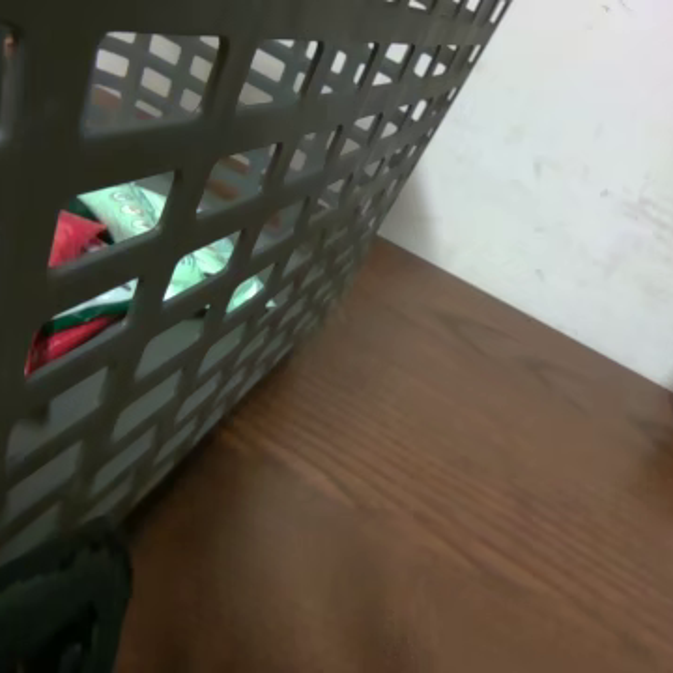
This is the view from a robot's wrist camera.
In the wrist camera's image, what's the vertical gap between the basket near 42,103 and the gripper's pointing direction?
up: 2.6 inches
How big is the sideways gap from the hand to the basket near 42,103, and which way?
left: 1.7 inches
